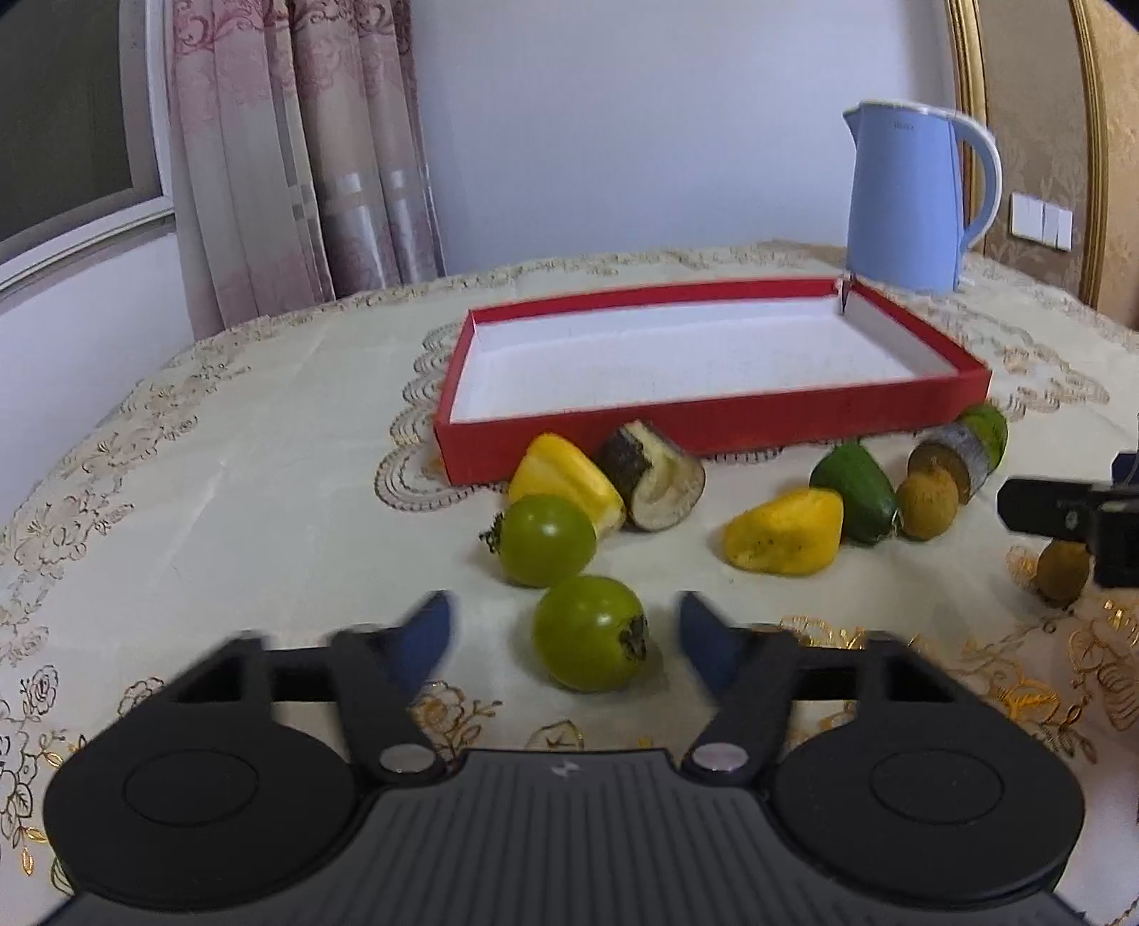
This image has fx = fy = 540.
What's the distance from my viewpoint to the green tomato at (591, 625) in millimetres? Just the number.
141
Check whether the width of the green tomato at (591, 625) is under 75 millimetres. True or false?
True.
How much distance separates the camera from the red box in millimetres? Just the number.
333
